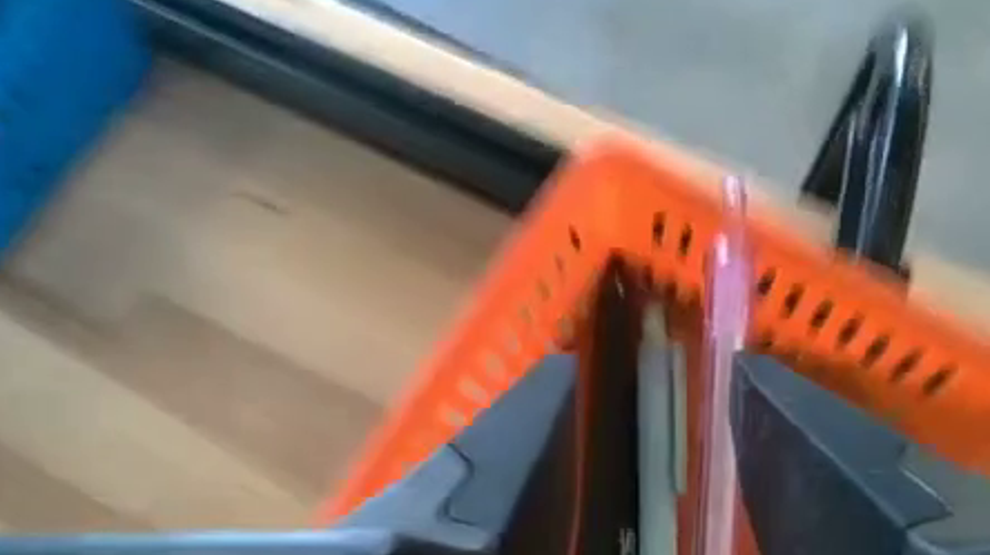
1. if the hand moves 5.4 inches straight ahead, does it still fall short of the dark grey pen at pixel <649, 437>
nope
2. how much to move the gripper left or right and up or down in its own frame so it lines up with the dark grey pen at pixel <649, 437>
right 0.1 inches / down 1.9 inches
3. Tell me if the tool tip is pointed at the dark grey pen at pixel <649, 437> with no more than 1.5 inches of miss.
nope
